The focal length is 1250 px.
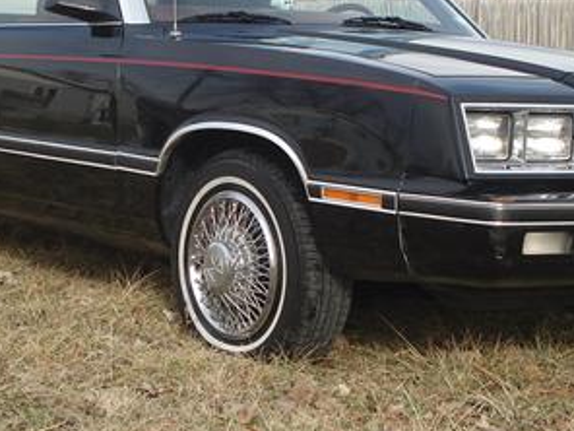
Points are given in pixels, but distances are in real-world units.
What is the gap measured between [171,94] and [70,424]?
4.24 feet

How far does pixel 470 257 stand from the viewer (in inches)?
142

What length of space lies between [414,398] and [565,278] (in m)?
0.59

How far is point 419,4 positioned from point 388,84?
177 cm

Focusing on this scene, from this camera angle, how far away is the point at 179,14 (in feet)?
15.8

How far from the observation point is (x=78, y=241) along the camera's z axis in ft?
21.1

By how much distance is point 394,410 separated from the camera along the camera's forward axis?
147 inches

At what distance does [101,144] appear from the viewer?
4.82m

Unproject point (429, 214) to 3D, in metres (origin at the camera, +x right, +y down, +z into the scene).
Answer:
(0.41, 0.00, 3.62)

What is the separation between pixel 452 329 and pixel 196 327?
941mm

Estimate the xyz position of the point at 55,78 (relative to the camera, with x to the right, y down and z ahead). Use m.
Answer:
(-0.94, -0.55, 5.04)

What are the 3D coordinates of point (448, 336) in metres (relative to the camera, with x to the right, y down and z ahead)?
(0.58, 0.43, 4.49)

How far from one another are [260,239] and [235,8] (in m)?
1.14

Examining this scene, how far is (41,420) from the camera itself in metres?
3.83

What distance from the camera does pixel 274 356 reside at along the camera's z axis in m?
4.18

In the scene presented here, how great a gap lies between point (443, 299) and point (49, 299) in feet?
6.28

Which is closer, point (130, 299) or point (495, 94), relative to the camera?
point (495, 94)

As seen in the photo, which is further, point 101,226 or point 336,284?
point 101,226

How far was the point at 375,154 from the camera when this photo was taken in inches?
149

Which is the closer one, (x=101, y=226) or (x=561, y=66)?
(x=561, y=66)

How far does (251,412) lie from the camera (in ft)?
12.3
